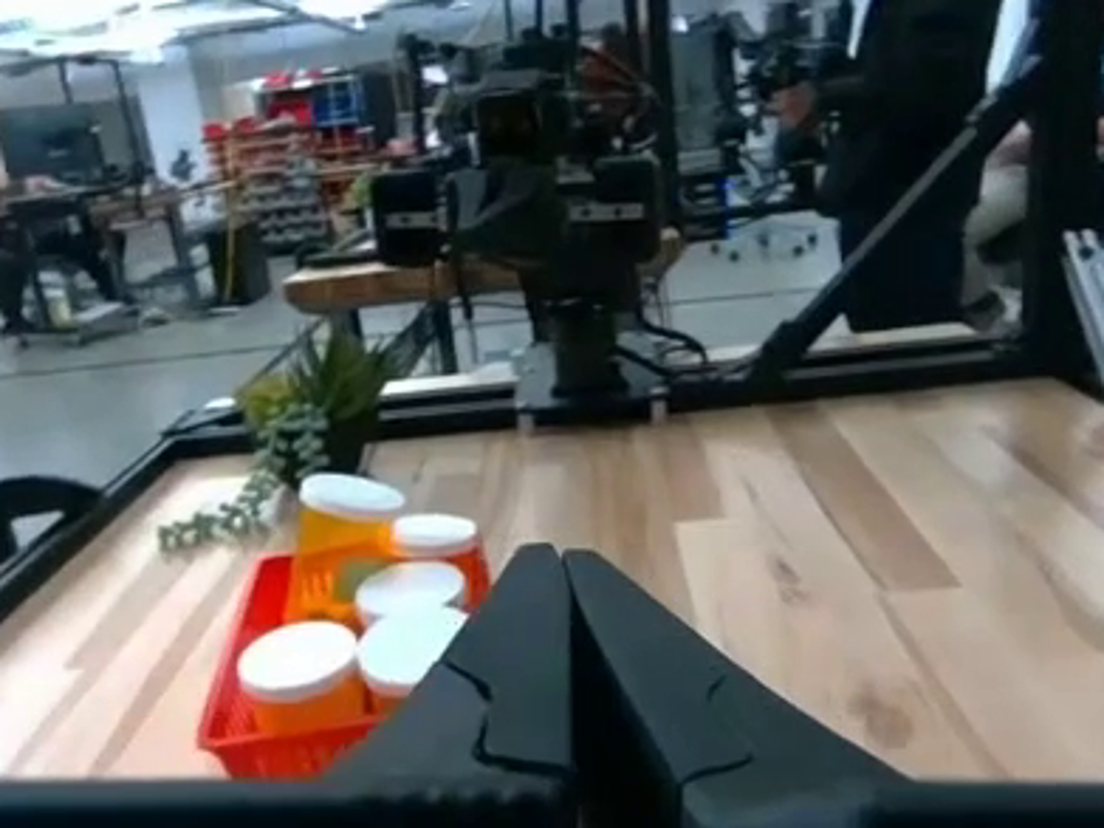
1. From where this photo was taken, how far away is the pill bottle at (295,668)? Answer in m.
0.332 metres
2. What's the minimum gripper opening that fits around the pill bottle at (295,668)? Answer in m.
0.040 metres
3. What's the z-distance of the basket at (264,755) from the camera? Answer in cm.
31.8 centimetres
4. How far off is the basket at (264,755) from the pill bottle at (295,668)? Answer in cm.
3.2 centimetres
